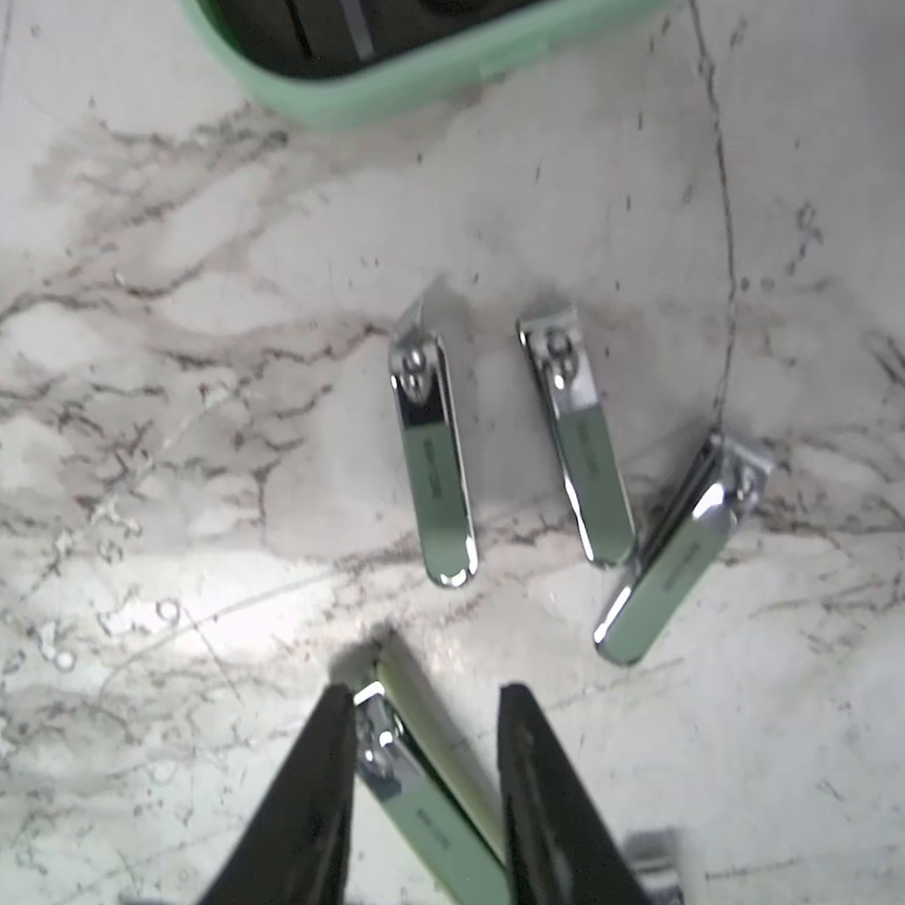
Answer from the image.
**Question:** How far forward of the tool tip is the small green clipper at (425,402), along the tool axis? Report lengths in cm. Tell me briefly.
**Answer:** Still 4.5 centimeters.

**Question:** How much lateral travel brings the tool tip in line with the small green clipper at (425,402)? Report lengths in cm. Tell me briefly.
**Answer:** Roughly 0.2 centimeters to the left.

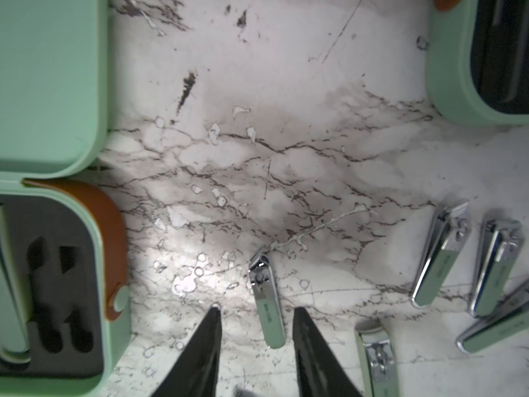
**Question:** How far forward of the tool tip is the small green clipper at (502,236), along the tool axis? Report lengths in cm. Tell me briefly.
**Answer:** Still 3.3 centimeters.

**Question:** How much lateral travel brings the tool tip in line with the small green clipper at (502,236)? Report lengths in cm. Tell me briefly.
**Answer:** Roughly 12.4 centimeters to the right.

